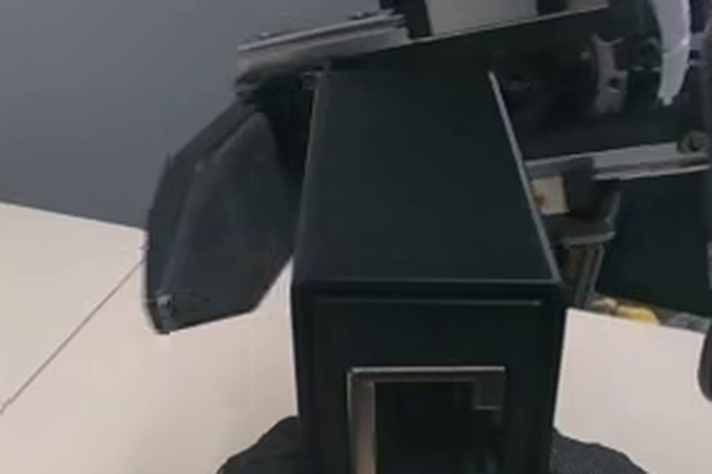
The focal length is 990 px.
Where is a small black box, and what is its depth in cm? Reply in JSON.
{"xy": [425, 293], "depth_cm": 7.4}
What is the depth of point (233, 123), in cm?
17.9
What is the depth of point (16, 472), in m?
0.450
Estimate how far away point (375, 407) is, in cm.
7.7
